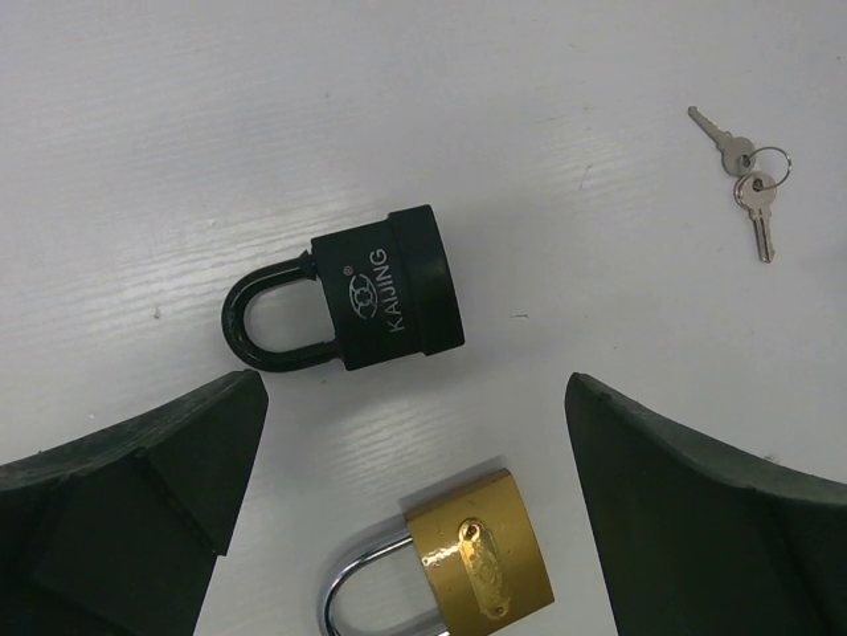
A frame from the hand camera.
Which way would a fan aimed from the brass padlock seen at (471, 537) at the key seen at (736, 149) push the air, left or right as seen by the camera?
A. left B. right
B
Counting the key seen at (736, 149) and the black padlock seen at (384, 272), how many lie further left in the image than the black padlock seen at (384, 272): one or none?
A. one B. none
B
